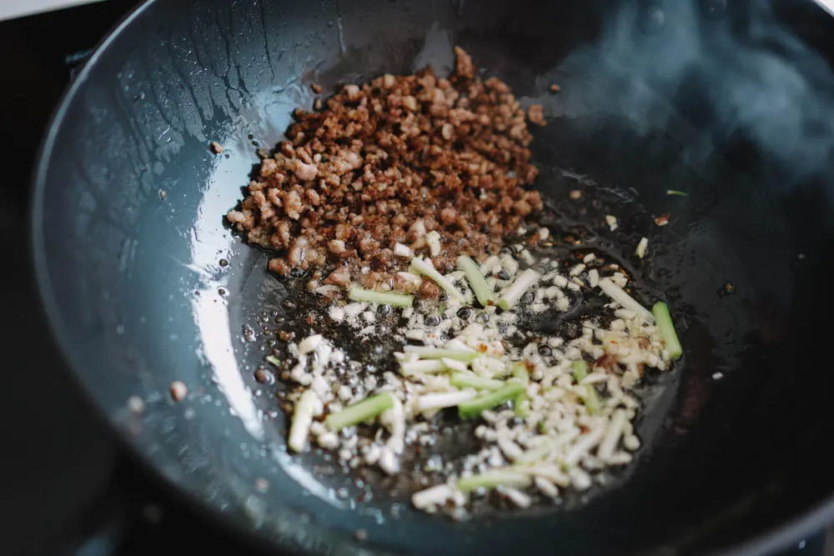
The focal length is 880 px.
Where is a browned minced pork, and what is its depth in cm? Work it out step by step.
Location: (394, 176)
Edges: (237, 228), (537, 118)
Size in the image = √((537 − 237)² + (228 − 118)²) = 320 px
Actual size ≈ 13.5 cm
Depth = focal length × actual size / size in the image = 880 × 13.5 / 320 = 37.1 cm
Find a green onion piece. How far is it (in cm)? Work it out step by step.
Location: (443, 353)
Edges: (404, 350), (482, 354)
Size in the image = √((482 − 404)² + (354 − 350)²) = 78 px
Actual size ≈ 2.9 cm
Depth = focal length × actual size / size in the image = 880 × 2.9 / 78 = 32.7 cm
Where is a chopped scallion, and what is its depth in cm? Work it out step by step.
Location: (494, 480)
Edges: (458, 483), (530, 478)
Size in the image = √((530 − 458)² + (483 − 478)²) = 72 px
Actual size ≈ 2.4 cm
Depth = focal length × actual size / size in the image = 880 × 2.4 / 72 = 29.3 cm
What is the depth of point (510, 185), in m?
0.386
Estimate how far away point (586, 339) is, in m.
0.340
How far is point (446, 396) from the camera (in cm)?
31.4
